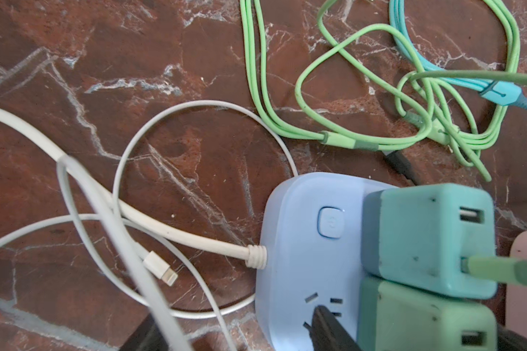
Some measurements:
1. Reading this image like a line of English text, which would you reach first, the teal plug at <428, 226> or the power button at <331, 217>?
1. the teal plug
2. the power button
2. the power button
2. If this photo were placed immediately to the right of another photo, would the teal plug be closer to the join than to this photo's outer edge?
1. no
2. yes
1. no
